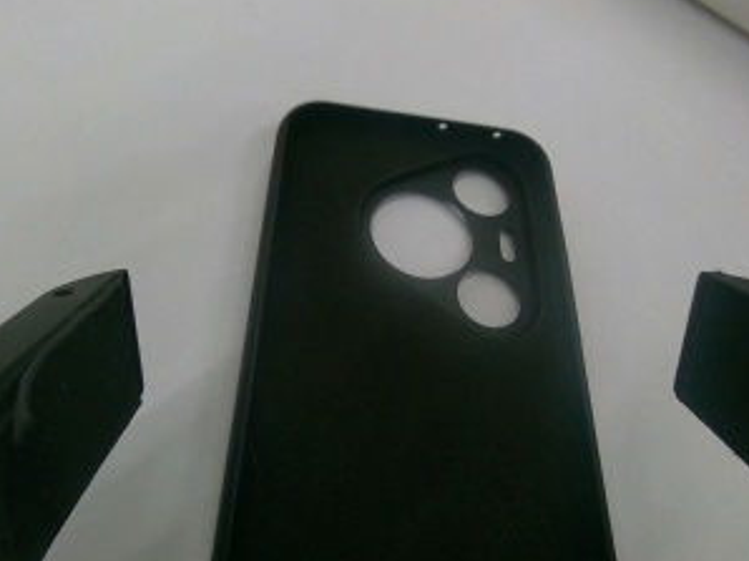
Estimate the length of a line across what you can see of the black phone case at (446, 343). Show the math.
Physical span ≈ 8.3 cm
Opposite edges: (247, 343), (579, 343)
Span in the image = 579 − 247 = 332 px
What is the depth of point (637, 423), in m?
0.13
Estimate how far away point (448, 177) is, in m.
0.16
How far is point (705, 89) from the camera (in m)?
0.21
